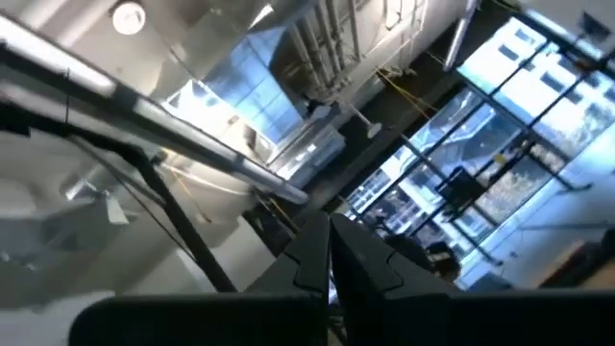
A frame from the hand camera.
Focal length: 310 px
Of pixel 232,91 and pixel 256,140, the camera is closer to pixel 232,91.
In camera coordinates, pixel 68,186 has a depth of 2.19 m.
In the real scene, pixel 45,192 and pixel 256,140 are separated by 2.05 m, point to point.
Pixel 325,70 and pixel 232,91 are 1.51 m apart.
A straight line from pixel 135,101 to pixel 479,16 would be 4.75 m long.
